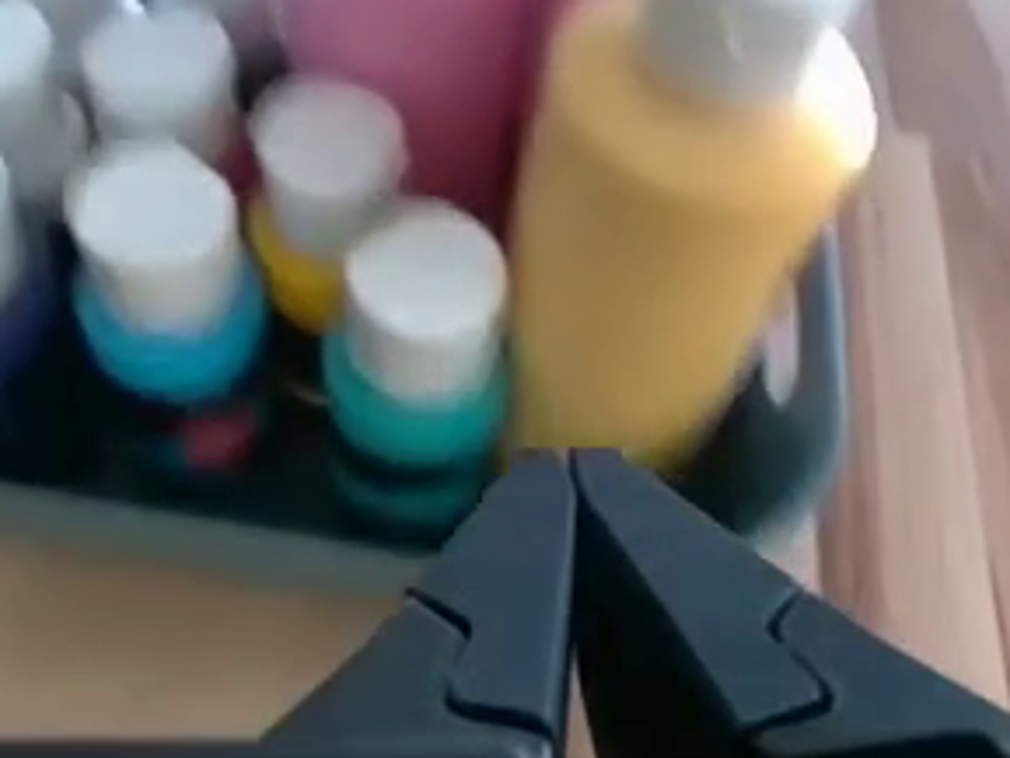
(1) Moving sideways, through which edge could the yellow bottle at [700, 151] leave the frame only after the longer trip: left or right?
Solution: Left
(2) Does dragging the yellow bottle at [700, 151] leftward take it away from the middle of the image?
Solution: No
